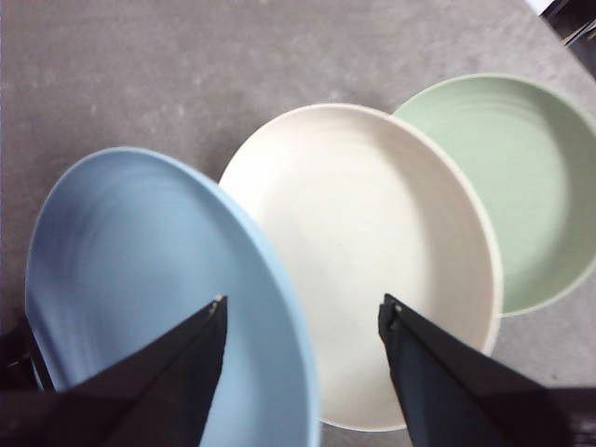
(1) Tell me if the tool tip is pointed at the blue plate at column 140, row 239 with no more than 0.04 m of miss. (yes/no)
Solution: no
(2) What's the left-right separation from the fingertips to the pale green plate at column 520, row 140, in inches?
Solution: 6.9 in right
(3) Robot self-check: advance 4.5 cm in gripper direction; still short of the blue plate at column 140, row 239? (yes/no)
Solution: yes
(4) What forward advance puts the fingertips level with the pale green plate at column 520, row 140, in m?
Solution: approximately 0.236 m
